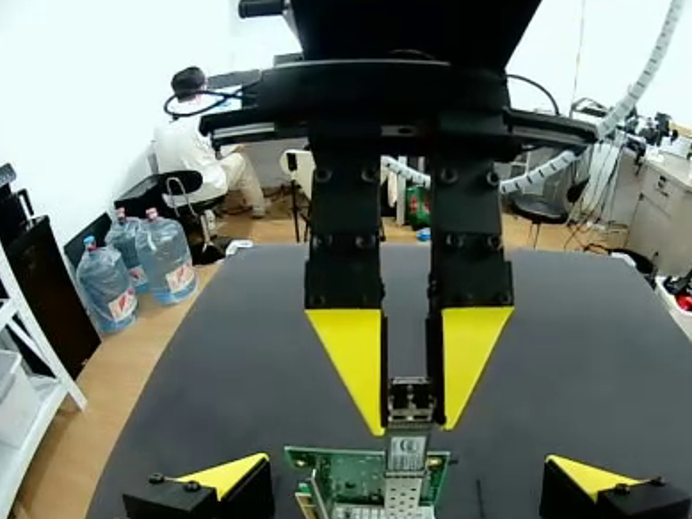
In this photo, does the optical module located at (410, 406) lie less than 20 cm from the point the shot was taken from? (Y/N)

Y.

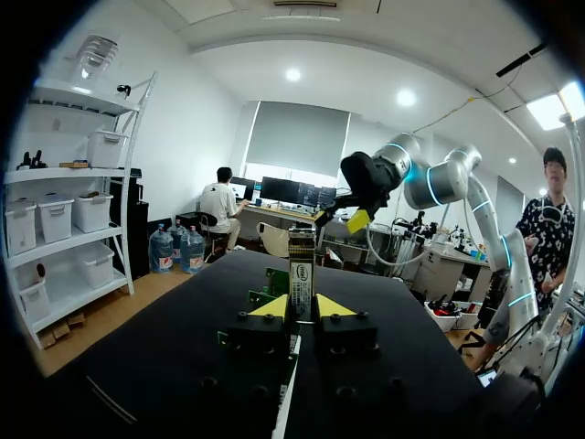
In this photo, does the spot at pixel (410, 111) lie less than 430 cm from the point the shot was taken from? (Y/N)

Y.

